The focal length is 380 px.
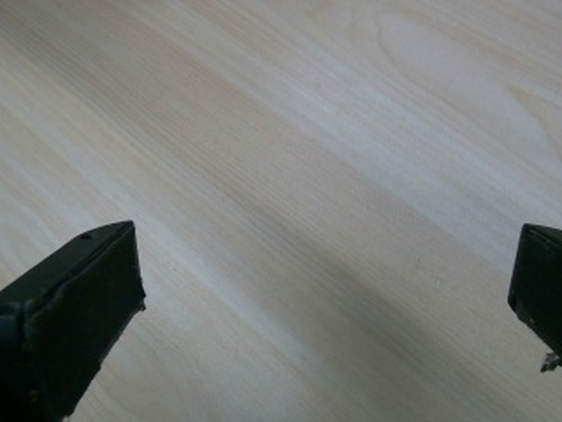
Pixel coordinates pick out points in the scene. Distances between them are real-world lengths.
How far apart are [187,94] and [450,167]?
12.8 centimetres

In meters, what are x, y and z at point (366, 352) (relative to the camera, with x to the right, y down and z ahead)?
(0.034, 0.056, 0.149)

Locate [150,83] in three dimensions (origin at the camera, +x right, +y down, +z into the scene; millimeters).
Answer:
(-66, -64, 193)

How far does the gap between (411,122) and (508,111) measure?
1.60 inches

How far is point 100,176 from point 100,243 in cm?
12.3

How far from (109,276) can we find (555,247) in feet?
0.29

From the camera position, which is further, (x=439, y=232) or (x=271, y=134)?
(x=271, y=134)

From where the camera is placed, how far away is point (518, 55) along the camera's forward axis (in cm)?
16.5

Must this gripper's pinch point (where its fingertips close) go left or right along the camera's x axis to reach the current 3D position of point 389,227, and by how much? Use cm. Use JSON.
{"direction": "right", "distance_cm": 3.3}

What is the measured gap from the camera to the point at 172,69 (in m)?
0.19

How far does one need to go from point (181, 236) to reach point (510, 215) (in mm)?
139

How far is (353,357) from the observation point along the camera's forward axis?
0.15 metres

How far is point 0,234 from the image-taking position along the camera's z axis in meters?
0.19

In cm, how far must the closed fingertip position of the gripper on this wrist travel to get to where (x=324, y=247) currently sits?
5.0

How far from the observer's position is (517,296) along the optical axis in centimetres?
8.6

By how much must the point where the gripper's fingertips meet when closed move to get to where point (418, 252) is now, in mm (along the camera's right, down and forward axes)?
(44, 10, 42)

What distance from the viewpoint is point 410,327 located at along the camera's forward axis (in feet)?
0.49

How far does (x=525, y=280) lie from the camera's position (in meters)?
0.08

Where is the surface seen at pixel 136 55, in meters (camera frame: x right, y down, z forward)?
(-0.075, -0.080, 0.198)

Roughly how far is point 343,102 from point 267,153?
0.137ft

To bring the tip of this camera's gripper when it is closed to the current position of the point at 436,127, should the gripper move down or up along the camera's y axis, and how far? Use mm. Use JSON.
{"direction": "up", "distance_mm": 43}

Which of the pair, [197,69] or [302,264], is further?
[197,69]

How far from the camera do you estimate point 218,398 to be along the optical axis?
0.15 metres

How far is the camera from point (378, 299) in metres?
0.15

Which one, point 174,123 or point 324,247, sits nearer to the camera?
point 324,247
